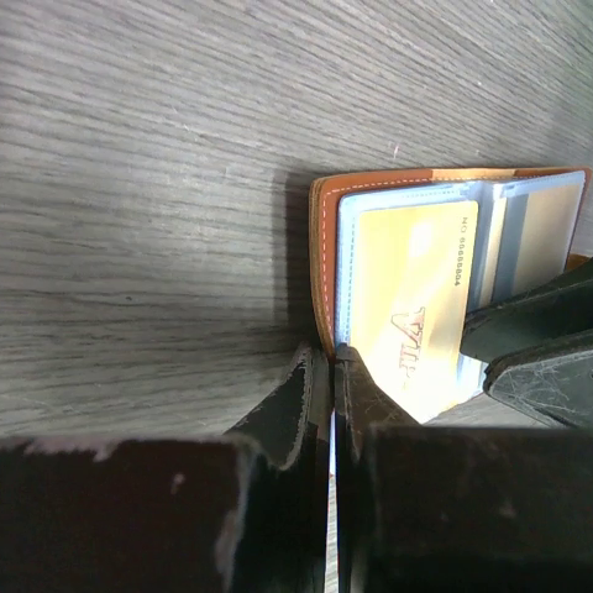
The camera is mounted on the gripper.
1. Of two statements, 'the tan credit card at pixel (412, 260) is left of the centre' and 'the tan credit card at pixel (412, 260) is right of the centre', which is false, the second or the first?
the first
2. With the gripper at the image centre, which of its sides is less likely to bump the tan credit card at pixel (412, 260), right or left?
left
